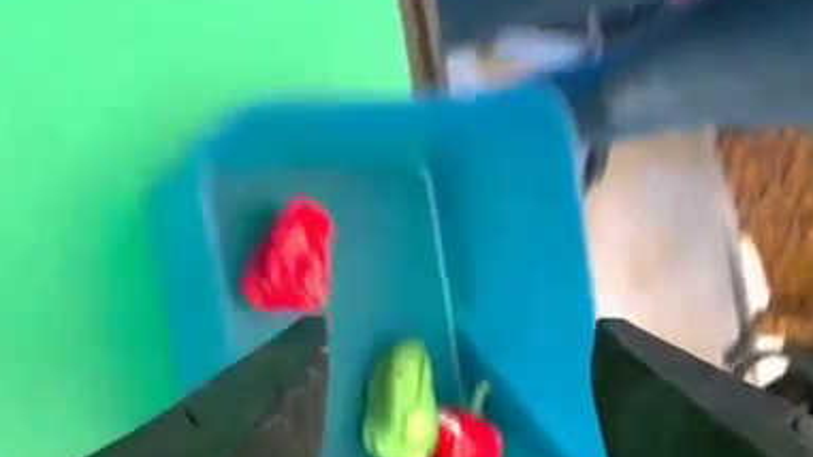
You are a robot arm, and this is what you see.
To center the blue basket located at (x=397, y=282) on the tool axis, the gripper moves 0.004 m left and 0.054 m down.
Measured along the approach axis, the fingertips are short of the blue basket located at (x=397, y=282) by 0.140 m.
